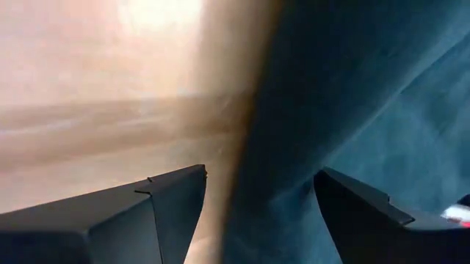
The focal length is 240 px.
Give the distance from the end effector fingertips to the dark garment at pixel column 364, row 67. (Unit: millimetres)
Close to 62 millimetres.
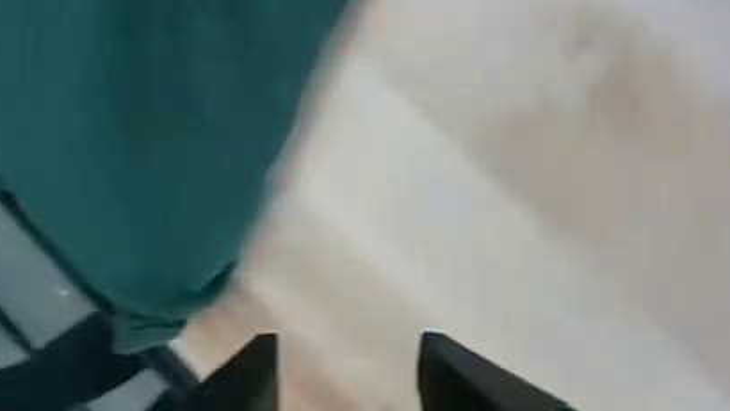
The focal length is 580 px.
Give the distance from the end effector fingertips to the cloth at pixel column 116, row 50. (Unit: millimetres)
Close to 121 millimetres.
